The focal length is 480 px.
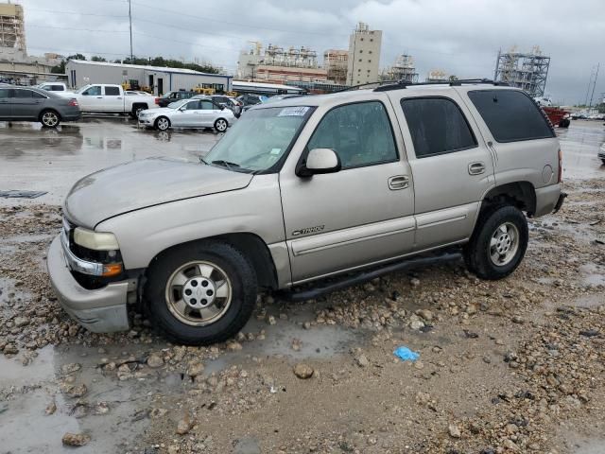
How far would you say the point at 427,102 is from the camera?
435 cm

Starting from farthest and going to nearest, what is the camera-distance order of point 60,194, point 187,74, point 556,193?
point 187,74
point 60,194
point 556,193

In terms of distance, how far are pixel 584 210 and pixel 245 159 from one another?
713cm

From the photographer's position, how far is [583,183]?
1179 cm

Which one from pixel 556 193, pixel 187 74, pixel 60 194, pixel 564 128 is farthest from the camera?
pixel 187 74

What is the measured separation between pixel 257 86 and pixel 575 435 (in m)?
76.0

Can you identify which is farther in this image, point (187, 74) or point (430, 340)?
point (187, 74)

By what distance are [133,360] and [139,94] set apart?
98.9 feet

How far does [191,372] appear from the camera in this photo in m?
3.21

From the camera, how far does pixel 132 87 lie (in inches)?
2092

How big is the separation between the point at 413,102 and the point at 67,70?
65853mm

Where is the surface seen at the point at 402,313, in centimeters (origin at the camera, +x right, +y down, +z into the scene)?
(86, 75, 416)

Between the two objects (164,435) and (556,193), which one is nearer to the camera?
(164,435)

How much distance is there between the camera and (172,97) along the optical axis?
34.6 meters

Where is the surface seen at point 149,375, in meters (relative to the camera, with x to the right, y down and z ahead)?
(-1.01, 0.98, 3.19)

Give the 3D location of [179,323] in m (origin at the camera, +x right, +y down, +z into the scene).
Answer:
(-0.86, 0.68, 3.36)

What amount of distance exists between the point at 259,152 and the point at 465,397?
91.4 inches

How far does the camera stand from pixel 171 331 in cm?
335

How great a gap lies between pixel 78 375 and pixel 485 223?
369 cm

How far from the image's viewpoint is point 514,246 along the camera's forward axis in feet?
16.2

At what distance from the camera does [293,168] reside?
139 inches

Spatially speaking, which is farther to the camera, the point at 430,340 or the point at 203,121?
the point at 203,121

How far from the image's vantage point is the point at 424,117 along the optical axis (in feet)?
14.0
